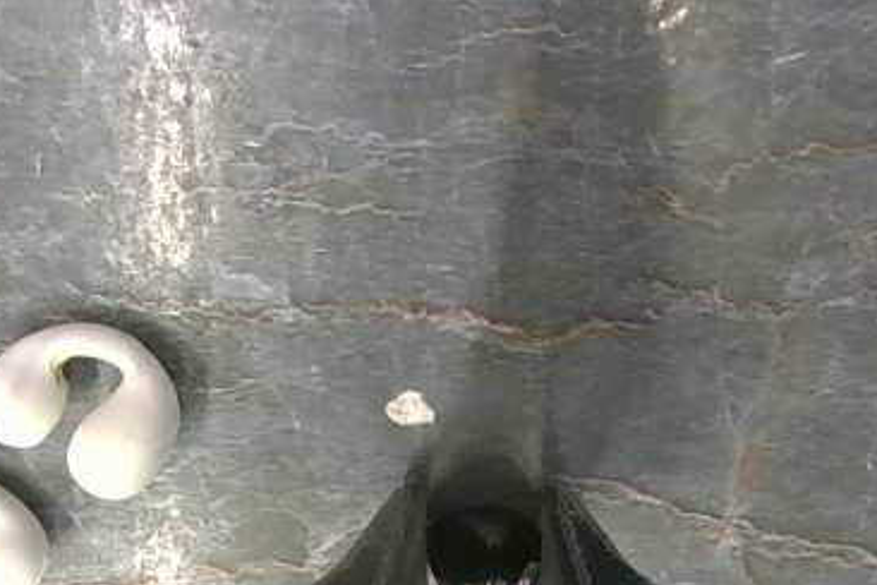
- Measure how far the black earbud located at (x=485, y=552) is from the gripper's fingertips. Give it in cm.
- 0.7 cm
